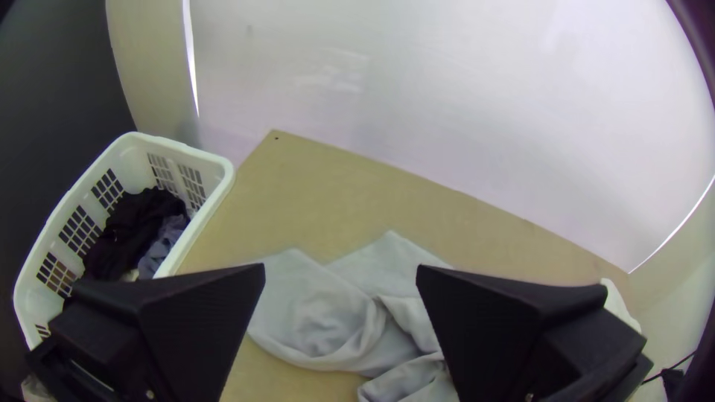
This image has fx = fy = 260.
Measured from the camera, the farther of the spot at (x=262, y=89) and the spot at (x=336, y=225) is the spot at (x=262, y=89).
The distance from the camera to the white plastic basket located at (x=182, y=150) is 44 centimetres.
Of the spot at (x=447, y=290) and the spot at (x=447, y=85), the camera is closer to the spot at (x=447, y=290).
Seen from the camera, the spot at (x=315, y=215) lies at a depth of 40 centimetres.
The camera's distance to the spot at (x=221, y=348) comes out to 7 centimetres.
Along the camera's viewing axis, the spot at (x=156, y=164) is 49 centimetres out.
